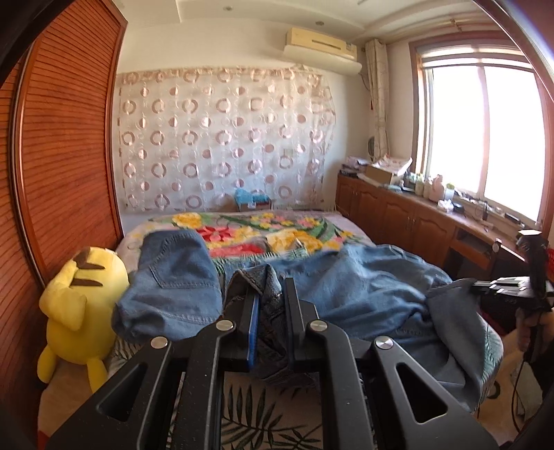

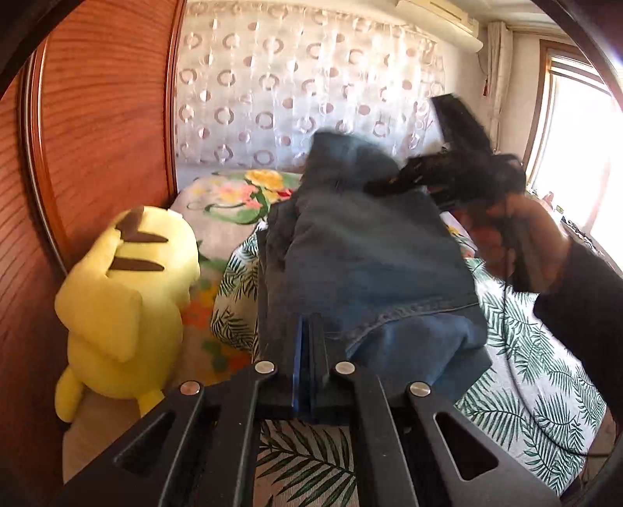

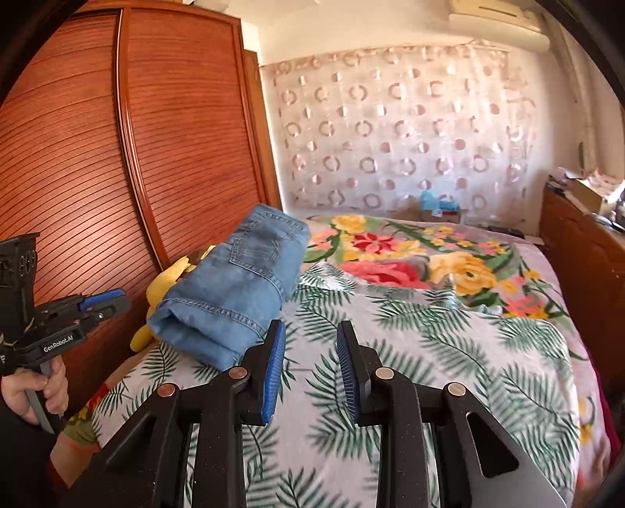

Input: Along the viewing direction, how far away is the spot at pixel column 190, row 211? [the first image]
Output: 6.4 feet
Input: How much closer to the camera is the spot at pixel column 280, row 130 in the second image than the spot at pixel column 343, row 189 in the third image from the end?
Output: 1.8 feet
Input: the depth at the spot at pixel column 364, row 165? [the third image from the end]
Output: 6.2 feet
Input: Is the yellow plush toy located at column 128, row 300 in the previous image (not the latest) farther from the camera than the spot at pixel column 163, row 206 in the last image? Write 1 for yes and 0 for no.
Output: 0
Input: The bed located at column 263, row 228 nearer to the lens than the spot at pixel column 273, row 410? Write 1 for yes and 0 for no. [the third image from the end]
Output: 0
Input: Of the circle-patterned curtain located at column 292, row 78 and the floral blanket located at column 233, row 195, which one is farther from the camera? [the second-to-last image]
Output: The circle-patterned curtain
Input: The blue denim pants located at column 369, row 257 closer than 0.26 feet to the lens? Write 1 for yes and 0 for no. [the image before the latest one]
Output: 0
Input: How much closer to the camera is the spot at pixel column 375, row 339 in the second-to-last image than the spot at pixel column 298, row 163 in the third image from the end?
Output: 6.3 feet
